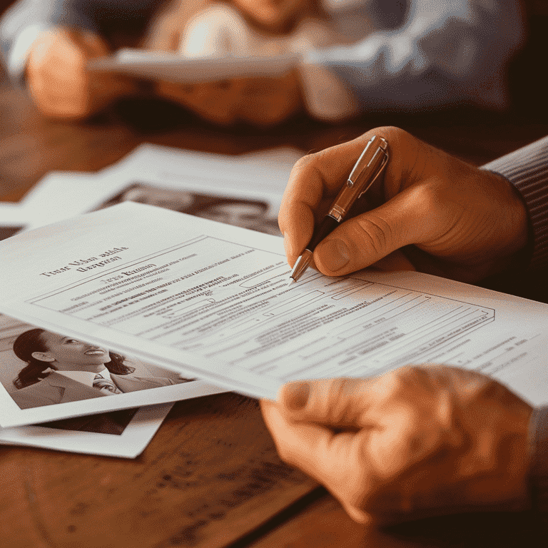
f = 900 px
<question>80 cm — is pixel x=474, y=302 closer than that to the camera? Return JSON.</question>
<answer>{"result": true}</answer>
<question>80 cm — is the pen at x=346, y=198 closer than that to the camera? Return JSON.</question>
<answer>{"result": true}</answer>
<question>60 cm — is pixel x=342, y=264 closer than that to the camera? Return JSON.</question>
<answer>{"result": true}</answer>
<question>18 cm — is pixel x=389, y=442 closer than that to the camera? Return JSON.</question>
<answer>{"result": false}</answer>
